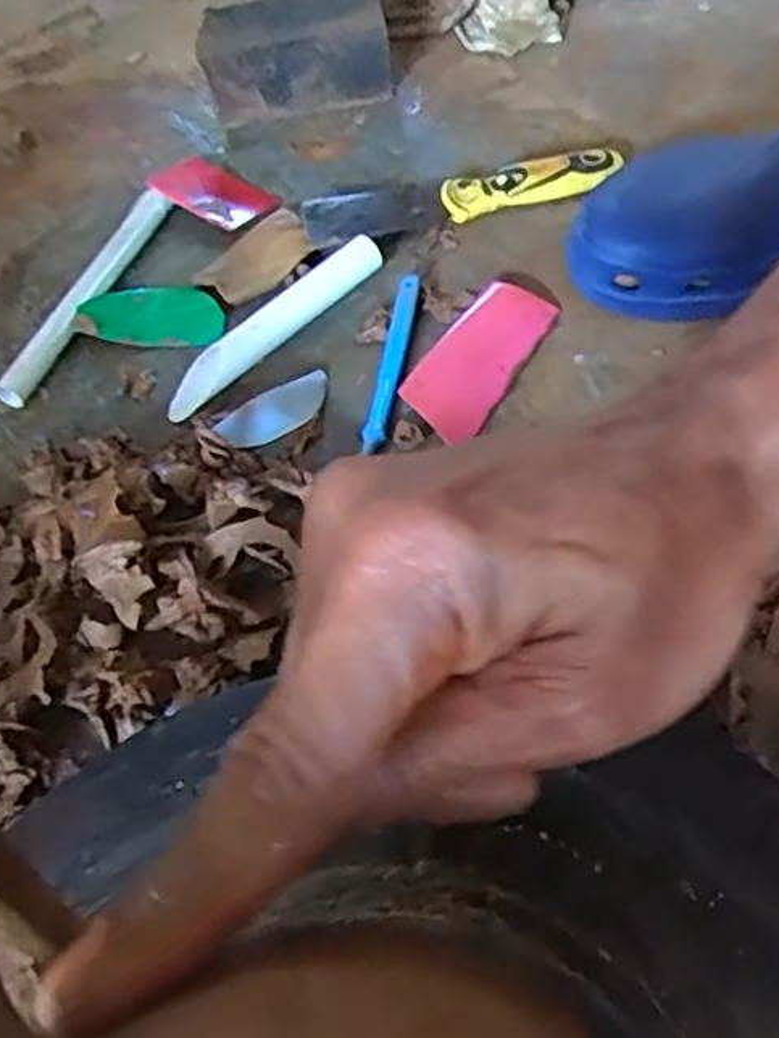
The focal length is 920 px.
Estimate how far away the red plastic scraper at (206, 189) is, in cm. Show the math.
Opposite edges: (147, 180), (281, 204)
Physical size ≈ 8.5 cm
Apparent size = sqrt((281 - 147)^2 + (204 - 180)^2) = 136 px
Distance = focal length * physical size / apparent size = 920 * 8.5 / 136 = 57.5 cm
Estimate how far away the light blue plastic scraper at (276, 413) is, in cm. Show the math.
Opposite edges: (214, 434), (327, 378)
Physical size ≈ 6.6 cm
Apparent size = sqrt((327 - 214)^2 + (434 - 378)^2) = 126 px
Distance = focal length * physical size / apparent size = 920 * 6.6 / 126 = 48.2 cm
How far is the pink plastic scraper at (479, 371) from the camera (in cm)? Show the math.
Opposite edges: (526, 287), (428, 425)
Physical size ≈ 9.2 cm
Apparent size = sqrt((526 - 428)^2 + (425 - 287)^2) = 169 px
Distance = focal length * physical size / apparent size = 920 * 9.2 / 169 = 50.1 cm
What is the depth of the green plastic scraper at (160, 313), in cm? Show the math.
Opposite edges: (75, 318), (227, 318)
Physical size ≈ 8.8 cm
Apparent size = 227 - 75 = 152 px
Distance = focal length * physical size / apparent size = 920 * 8.8 / 152 = 53.3 cm
